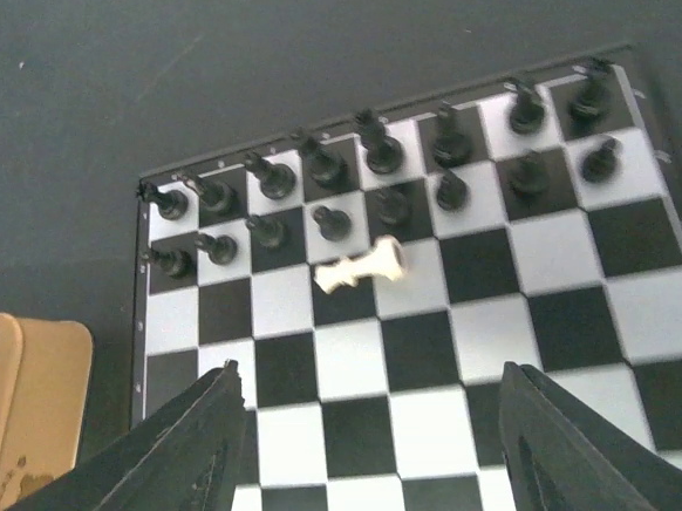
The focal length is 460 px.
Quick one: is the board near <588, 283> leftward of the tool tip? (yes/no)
No
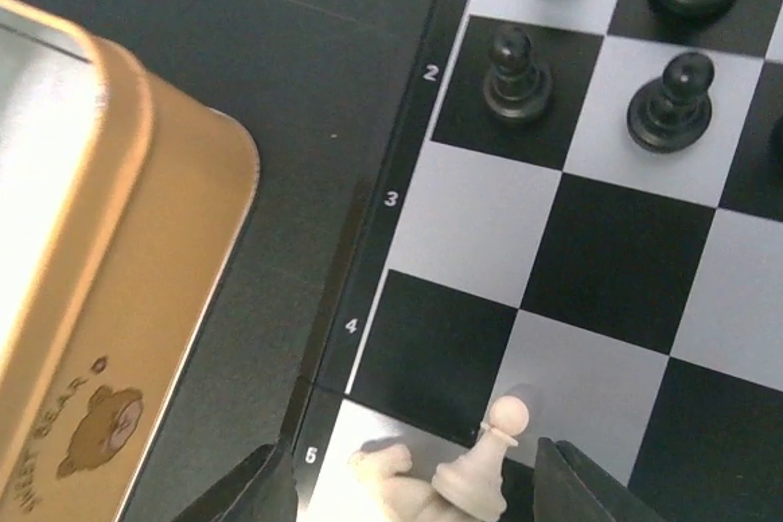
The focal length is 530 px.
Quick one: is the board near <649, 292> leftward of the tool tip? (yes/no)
No
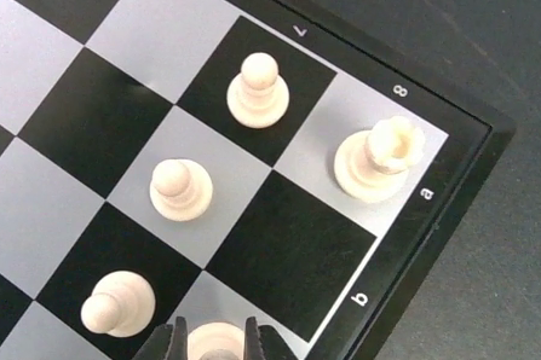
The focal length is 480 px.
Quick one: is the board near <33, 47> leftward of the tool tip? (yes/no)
Yes
